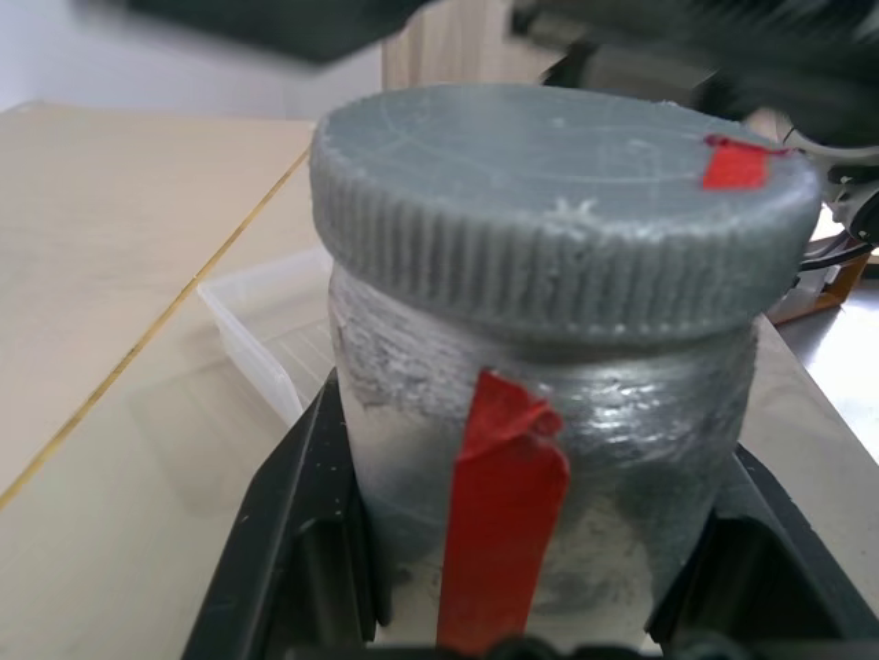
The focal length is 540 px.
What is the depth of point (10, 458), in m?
0.246
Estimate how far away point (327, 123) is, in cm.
6.3
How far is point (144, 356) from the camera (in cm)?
30.7
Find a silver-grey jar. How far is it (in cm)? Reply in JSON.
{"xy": [584, 246], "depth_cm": 4.7}
